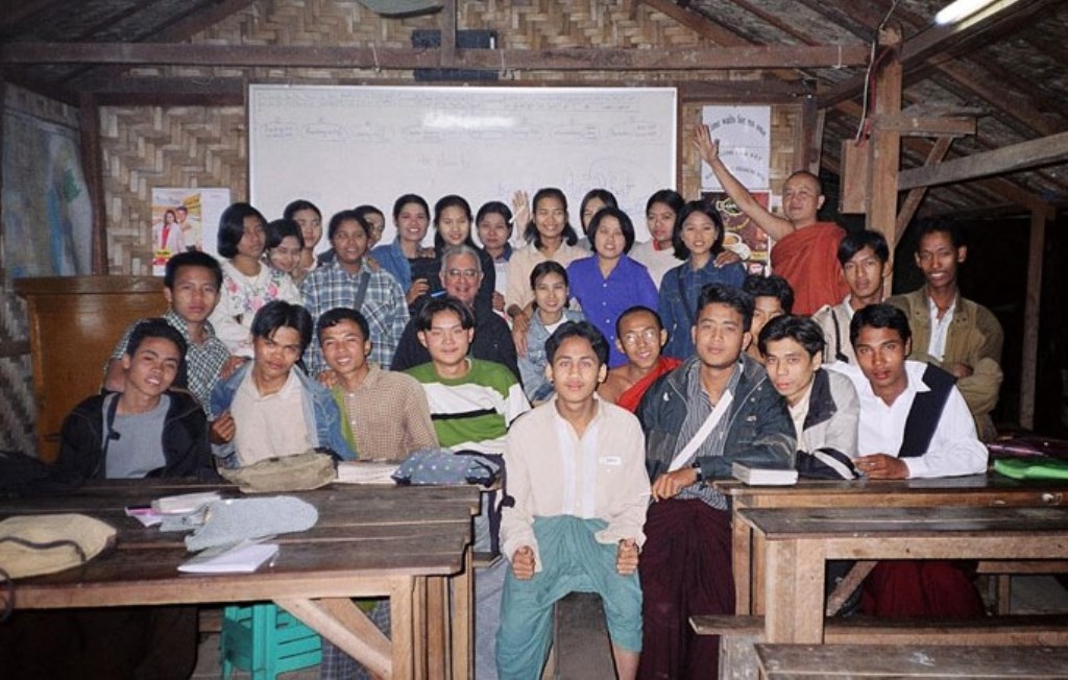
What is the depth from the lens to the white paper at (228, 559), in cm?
186.4
